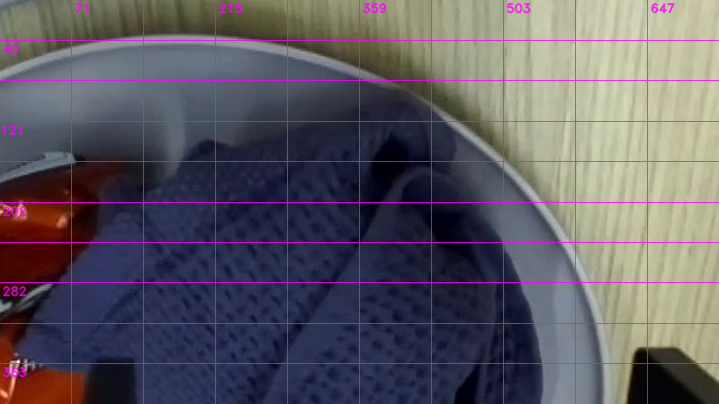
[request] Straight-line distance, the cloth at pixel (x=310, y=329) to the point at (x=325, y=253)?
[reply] Just about 1.8 centimeters.
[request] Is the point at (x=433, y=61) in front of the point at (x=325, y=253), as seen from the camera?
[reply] no
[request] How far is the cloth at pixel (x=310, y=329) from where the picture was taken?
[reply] Its depth is about 21.6 centimeters.
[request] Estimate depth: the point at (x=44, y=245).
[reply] Somewhere near 24.3 centimeters.
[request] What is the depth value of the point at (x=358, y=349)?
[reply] Its depth is about 21.8 centimeters.
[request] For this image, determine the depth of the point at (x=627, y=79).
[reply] Its depth is about 27.1 centimeters.
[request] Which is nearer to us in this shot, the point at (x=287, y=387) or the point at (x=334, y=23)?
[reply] The nearer one is the point at (x=287, y=387).
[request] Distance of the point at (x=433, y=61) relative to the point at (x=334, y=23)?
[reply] I get 3.0 centimeters.
